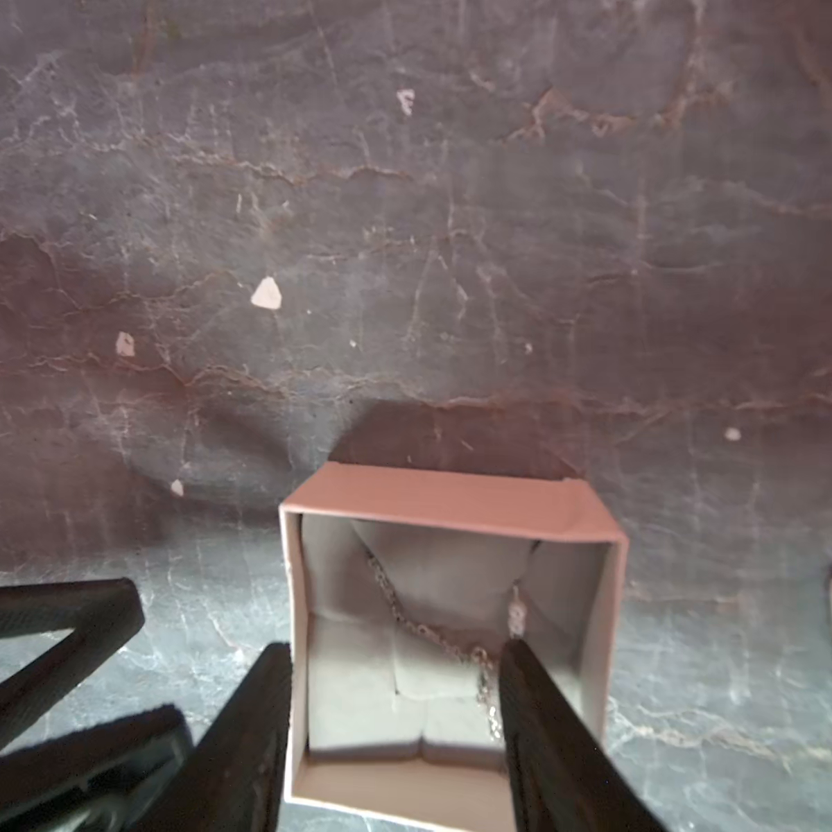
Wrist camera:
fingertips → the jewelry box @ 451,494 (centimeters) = 4.0
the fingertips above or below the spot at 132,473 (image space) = below
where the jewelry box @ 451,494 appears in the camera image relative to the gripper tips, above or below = above
